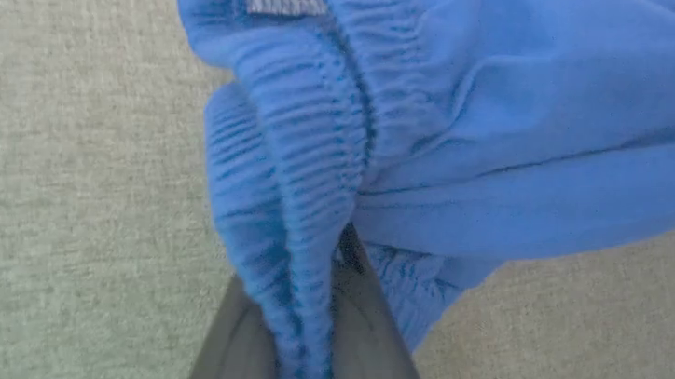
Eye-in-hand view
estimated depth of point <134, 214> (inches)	5.0
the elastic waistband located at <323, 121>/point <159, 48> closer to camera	elastic waistband located at <323, 121>
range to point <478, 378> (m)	0.156
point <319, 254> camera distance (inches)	2.9
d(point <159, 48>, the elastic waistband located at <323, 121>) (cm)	9.2
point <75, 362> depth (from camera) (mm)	114
